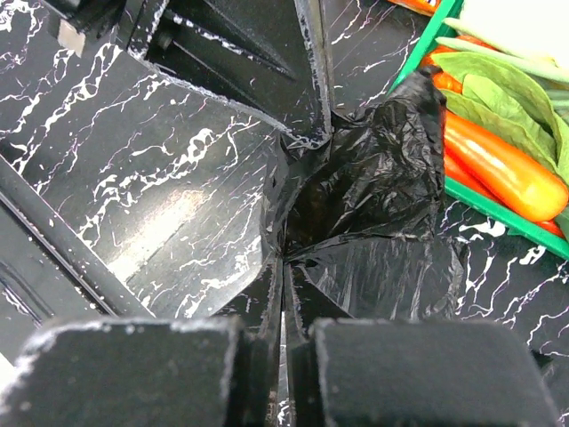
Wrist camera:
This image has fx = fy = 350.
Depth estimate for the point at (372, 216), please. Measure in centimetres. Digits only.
14.3

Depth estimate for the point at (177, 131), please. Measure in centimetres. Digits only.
41.4

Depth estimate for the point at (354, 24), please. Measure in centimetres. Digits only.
40.5

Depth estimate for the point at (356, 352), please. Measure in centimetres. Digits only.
3.2

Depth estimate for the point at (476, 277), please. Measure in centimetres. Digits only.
38.2

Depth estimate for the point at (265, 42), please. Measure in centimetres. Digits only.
11.7

